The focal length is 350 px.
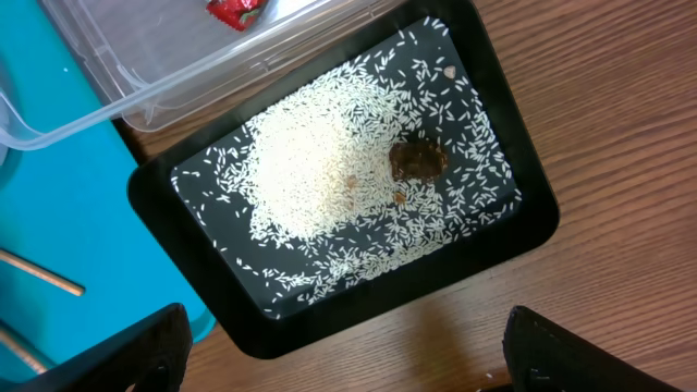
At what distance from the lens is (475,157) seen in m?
0.271

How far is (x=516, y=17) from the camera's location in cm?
24.3

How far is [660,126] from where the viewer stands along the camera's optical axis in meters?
0.257

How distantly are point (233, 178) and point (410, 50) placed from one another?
6.61 inches

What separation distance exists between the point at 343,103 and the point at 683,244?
295 mm

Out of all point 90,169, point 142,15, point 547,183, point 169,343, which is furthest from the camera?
point 90,169

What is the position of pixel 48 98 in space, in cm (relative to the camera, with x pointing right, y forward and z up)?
(-23.9, 28.1, 7.7)

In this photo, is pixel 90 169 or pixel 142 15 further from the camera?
pixel 90 169

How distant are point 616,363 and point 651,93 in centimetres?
27.3

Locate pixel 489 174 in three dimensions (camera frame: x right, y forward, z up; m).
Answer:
(0.112, 0.275, 0.015)

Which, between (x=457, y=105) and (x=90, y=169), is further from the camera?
(x=90, y=169)

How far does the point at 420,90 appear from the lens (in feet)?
0.847

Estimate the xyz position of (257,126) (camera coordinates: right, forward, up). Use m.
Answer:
(-0.068, 0.274, 0.053)

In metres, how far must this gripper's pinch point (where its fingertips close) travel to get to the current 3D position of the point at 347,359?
0.274

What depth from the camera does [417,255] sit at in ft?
0.986

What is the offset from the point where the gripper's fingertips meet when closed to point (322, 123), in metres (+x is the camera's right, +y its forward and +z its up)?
(-0.017, 0.175, 0.089)

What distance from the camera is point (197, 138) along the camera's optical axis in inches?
10.57

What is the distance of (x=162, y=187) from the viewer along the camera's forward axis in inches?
11.38

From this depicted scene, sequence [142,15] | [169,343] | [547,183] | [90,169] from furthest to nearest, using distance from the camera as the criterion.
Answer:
[90,169], [142,15], [547,183], [169,343]

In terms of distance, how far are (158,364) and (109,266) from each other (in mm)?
302

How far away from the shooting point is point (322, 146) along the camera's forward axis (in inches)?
10.84

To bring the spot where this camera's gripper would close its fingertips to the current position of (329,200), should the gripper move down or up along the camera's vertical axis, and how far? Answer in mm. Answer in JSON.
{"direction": "up", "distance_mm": 30}

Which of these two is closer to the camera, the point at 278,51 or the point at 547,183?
the point at 547,183

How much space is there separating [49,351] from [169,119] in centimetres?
28.9

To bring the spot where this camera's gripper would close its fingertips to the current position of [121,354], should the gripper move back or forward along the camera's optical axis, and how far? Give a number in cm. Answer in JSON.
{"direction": "back", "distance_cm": 2.8}

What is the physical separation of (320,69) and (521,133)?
145mm

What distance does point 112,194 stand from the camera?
0.990 ft
